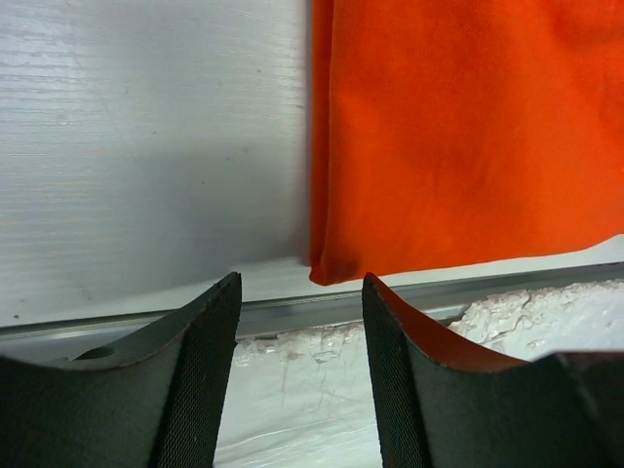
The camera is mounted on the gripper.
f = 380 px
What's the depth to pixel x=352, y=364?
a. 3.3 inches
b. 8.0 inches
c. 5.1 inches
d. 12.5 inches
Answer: b.
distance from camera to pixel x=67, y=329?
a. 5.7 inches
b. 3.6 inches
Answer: a.
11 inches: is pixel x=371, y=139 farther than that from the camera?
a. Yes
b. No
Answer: b.
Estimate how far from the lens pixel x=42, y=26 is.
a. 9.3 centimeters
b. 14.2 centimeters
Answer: a.
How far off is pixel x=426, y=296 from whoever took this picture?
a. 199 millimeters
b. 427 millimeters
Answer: a.
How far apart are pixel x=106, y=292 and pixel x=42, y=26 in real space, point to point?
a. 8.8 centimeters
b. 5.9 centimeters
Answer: a.
